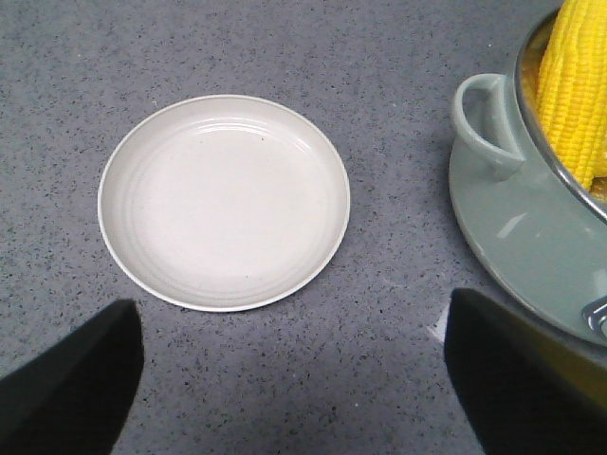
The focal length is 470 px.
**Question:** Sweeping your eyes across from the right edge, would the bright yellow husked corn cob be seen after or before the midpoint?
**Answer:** before

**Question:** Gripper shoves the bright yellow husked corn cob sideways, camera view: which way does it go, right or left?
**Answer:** right

